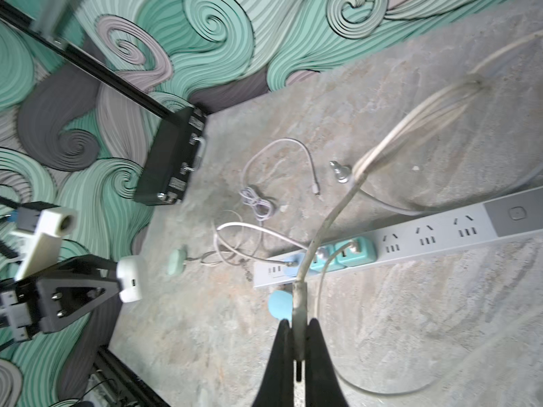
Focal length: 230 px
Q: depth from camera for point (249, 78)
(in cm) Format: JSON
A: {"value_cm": 61.5}
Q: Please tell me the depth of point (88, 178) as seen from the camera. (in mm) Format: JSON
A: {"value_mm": 747}
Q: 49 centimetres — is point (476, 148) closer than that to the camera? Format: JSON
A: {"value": true}
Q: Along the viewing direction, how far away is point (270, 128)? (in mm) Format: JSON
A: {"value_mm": 569}
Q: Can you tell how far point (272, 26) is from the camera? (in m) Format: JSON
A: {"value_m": 0.483}
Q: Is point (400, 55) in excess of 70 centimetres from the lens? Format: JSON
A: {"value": false}
